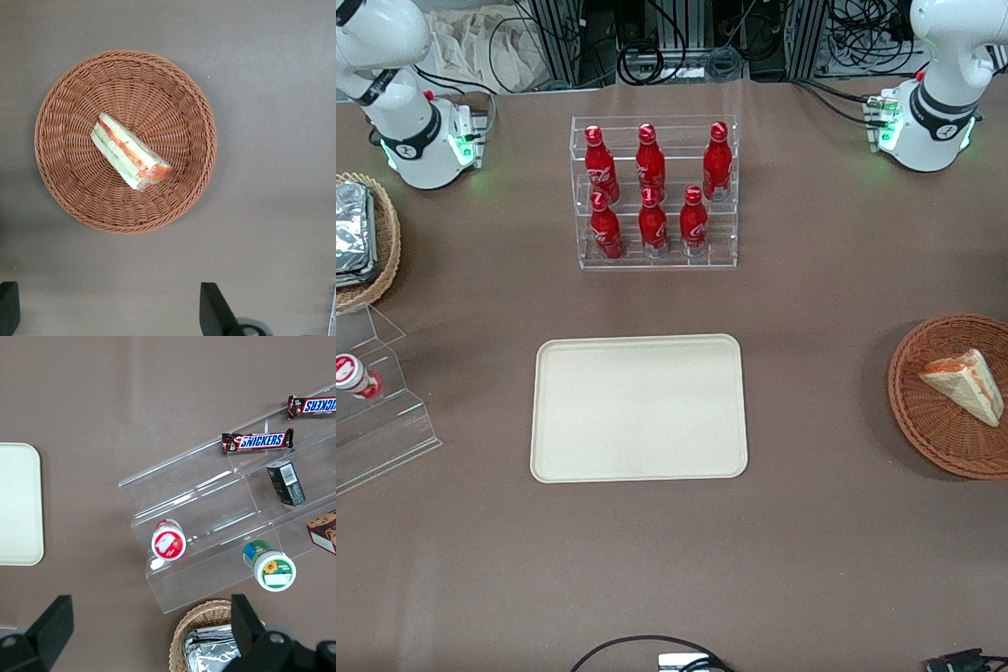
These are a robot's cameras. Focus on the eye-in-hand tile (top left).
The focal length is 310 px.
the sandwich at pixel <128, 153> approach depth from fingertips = 30 centimeters
